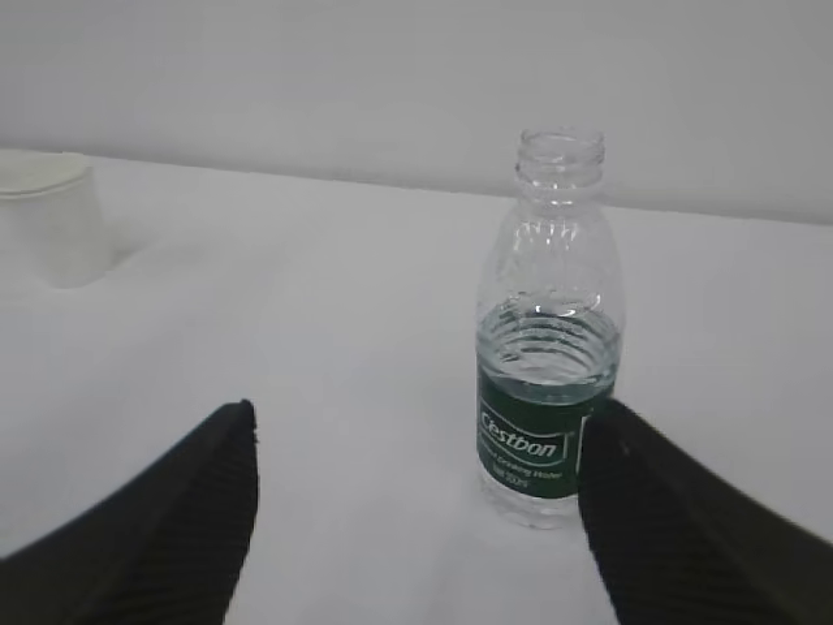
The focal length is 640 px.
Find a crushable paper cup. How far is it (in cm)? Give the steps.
Pixel: (54, 235)
Edge pixels: (55, 154), (55, 287)
Span in pixels = 287 - 154 = 133 px
Physical span ~ 9.9 cm
Depth = focal length * physical span / span in pixels = 640 * 9.9 / 133 = 47.6 cm
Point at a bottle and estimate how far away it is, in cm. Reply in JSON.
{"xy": [551, 298], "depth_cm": 23.7}
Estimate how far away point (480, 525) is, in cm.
29.4
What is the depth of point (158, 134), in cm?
70.1
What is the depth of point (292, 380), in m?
0.388
